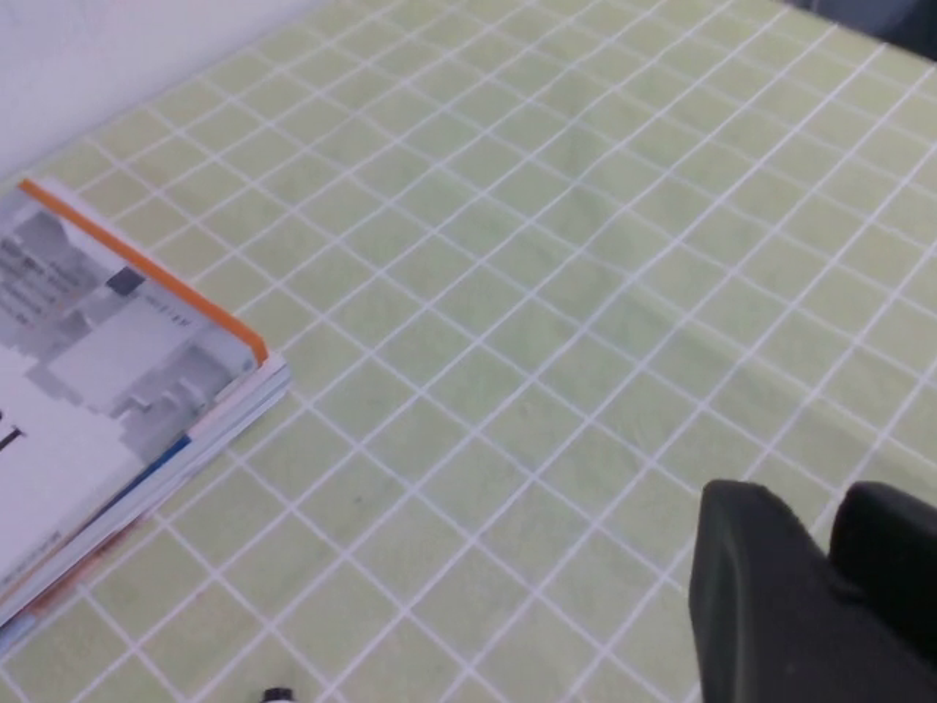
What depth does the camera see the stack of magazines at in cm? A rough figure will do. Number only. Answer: 42
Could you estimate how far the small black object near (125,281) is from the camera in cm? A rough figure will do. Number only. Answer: 46
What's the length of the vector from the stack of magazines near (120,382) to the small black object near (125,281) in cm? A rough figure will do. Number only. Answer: 6
